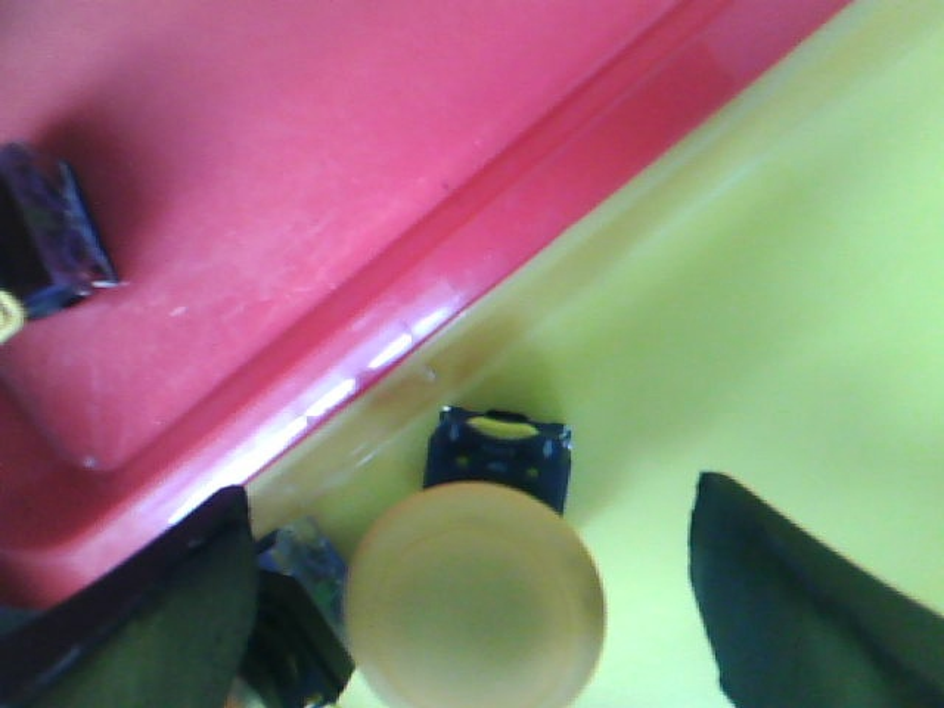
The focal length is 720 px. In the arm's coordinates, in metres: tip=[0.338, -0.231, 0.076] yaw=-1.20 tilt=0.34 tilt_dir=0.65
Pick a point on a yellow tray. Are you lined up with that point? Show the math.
Yellow tray: at (735, 320)
Going straight down, the gripper lands at: (486, 536)
Offset right in the image: about 0.052 m
Offset up in the image: about 0.032 m
Image right, in the arm's axes = (cos(yaw), sin(yaw)) = (cos(-1.20), sin(-1.20)) = (0.362, -0.932)
Image up, in the arm's axes = (-sin(yaw), cos(yaw)) = (0.932, 0.362)
Move = offset right * image right + offset up * image up = 0.052 * (0.362, -0.932) + 0.032 * (0.932, 0.362) = (0.049, -0.037) m
Target = tip + move = (0.338, -0.231) + (0.049, -0.037) = (0.387, -0.268) m
Distance to move = sqrt(0.049^2 + (-0.037)^2) = 0.061 m
Lined up (within 0.02 m)? 0.061 >= 0.02, so no
